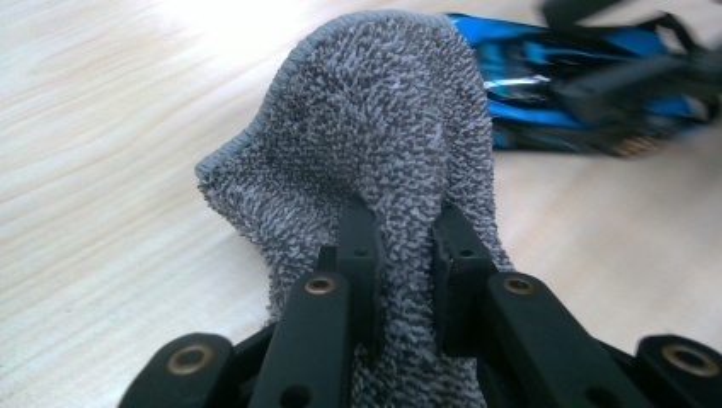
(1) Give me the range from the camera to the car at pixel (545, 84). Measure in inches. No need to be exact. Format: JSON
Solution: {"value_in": 7}
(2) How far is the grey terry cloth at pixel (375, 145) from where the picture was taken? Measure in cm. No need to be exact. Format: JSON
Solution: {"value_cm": 8}
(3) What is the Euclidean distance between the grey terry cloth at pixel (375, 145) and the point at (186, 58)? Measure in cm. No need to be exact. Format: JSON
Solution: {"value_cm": 16}
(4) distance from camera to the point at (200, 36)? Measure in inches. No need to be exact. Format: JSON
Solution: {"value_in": 8}
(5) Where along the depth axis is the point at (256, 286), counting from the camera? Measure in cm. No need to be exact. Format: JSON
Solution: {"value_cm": 15}
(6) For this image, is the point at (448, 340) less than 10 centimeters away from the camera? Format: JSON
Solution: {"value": true}
